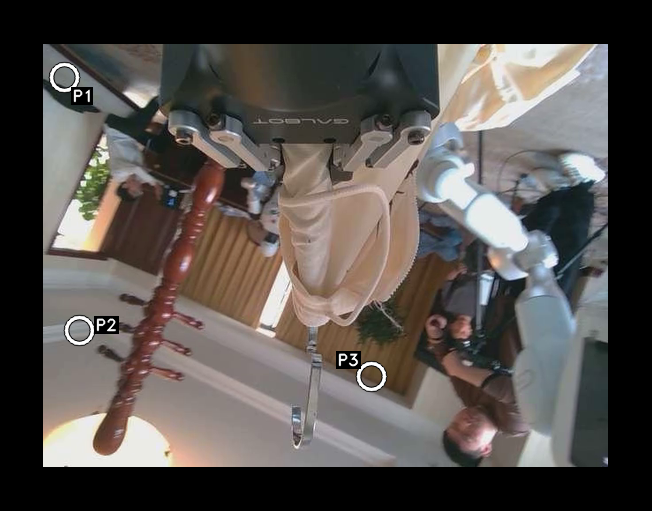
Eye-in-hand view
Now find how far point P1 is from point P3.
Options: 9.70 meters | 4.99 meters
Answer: 4.99 meters
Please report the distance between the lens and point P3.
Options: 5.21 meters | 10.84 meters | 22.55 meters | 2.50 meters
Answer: 5.21 meters
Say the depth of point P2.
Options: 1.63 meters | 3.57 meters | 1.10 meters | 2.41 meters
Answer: 3.57 meters
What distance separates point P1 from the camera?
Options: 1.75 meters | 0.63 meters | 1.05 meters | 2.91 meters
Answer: 2.91 meters
